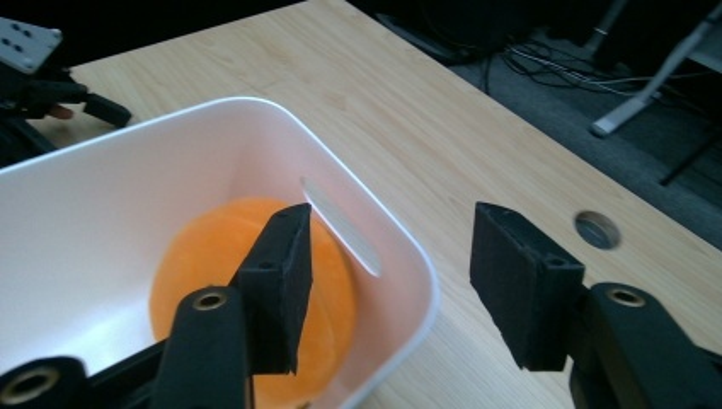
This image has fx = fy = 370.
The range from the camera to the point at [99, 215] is 224 mm.
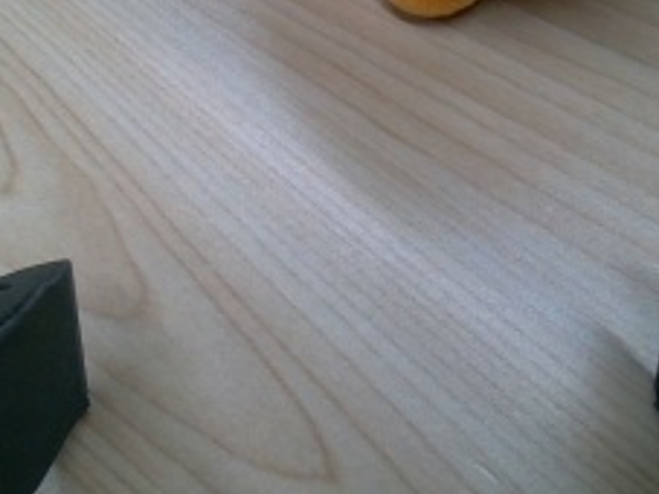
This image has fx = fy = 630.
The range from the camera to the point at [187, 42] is 131 mm.
